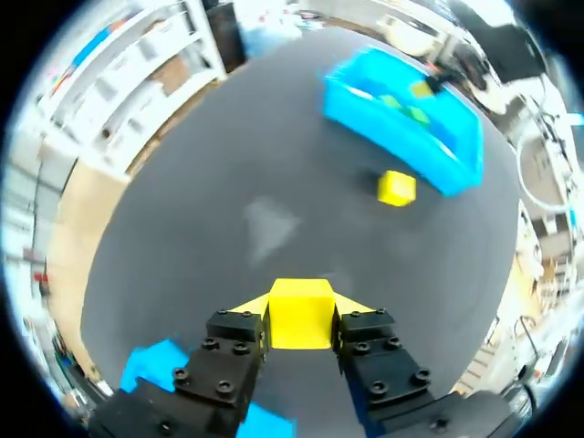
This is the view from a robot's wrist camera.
1. Which sits further from the lens, point x=265, y=258 or the held cube at x=300, y=311?
point x=265, y=258
2. From where the camera is, is point x=191, y=184 the more distant one compared to point x=368, y=78?
No
3. Point x=228, y=117 is further than point x=154, y=290 by how much (cm)? Digits only.
5.4
4. Give the depth of point x=407, y=100 relative to the camera. I need it in cm. Digits only.
26.2
5. 200 cm — is point x=153, y=140 closer than that to the camera?
Yes
6. how far is point x=154, y=290 from point x=191, y=184 in real life
I need it in cm. Digits only.
15.8
